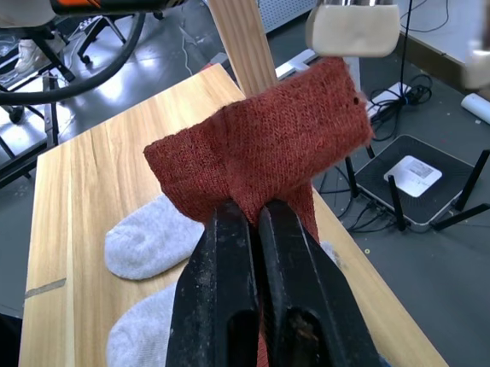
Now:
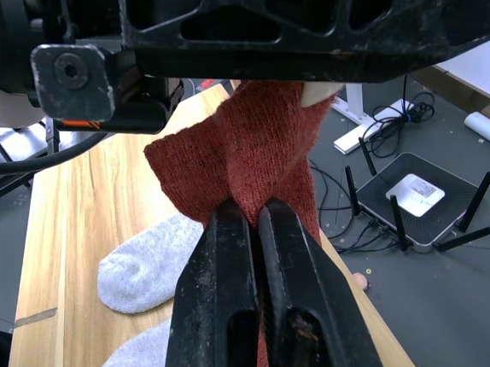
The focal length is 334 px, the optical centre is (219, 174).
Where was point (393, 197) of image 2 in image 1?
[390, 178]
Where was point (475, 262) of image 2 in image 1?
[472, 240]
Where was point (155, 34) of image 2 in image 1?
out of view
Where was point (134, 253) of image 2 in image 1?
[139, 224]
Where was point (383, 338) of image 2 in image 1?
[379, 291]
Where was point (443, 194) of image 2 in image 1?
[440, 174]
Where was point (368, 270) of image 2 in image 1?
[367, 251]
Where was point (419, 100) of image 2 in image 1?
[416, 83]
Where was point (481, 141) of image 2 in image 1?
[478, 122]
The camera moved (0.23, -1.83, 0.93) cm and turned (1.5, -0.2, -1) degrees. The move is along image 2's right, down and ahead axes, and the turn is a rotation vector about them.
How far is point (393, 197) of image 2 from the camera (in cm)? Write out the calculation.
Match in image 1: (390, 178)
Lens distortion: small
Corrected for the turn = (390, 178) rotated by (-1.5, 0.2, 1) degrees = (391, 190)
Disparity in y = 190 − 197 = -7 px, too small to triangulate
Depth by eye ≈ 83.3 cm
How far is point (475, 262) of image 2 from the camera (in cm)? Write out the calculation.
Match in image 1: (472, 240)
Lens distortion: small
Corrected for the turn = (472, 240) rotated by (-1.5, 0.2, 1) degrees = (474, 254)
Disparity in y = 254 − 262 = -8 px, too small to triangulate
Depth by eye ≈ 78.7 cm
